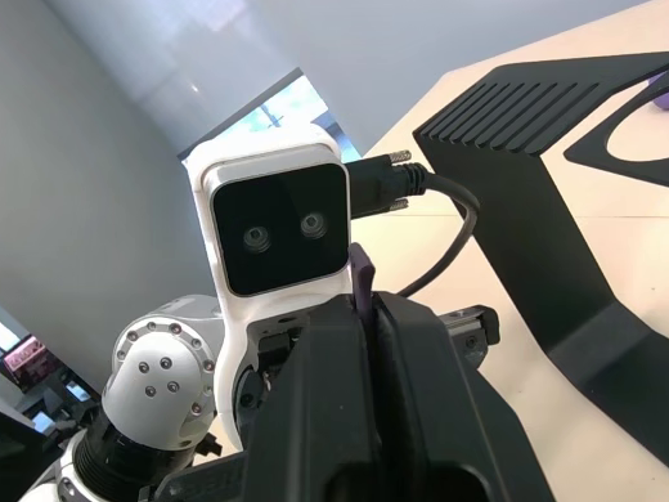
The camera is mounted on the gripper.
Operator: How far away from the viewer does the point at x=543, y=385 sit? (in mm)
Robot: Looks like 292 mm.
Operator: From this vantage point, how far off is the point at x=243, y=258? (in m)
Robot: 0.15 m, roughly.
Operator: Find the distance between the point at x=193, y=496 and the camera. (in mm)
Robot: Depth: 130 mm.
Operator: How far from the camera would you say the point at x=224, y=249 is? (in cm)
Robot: I'd say 14 cm.
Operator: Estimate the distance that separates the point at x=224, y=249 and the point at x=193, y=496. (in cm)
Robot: roughly 7 cm
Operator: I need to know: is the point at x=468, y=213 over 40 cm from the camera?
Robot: No
